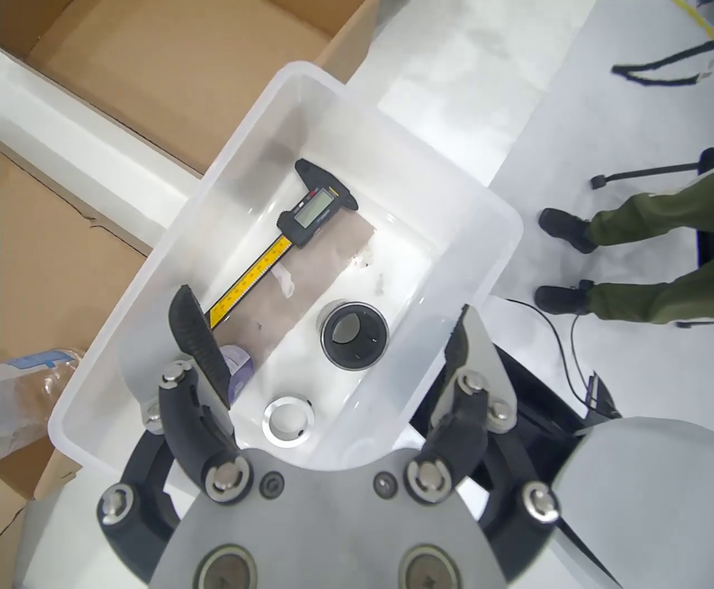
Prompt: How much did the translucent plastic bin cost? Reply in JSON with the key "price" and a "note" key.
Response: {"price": null, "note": "The photo doesn't show what the bin cost, so I can't tell."}

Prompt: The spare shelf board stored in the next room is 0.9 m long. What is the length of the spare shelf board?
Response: The spare shelf board is 0.9 m long.

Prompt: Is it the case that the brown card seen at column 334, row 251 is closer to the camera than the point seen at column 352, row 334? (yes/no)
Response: no

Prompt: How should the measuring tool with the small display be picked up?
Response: Grip it gently around its body, keeping pressure off the display and the pointed jaws.

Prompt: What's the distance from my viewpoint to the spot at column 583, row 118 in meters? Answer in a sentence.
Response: In camera coordinates, the spot at column 583, row 118 has a depth of 1.091 metres.

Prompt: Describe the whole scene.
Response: A gripper is held over a translucent plastic bin containing a few items, including a digital caliper, a dark round container and a pale ring. Open cardboard boxes are on the left, and on the right someone in green trousers and dark shoes is on a pale floor.

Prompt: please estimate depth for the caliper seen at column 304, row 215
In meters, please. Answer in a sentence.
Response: In this image, the depth of the caliper seen at column 304, row 215 is roughly 0.247 metres.

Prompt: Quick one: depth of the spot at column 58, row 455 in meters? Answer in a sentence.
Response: The spot at column 58, row 455 has a depth from the camera of 0.182 metres.

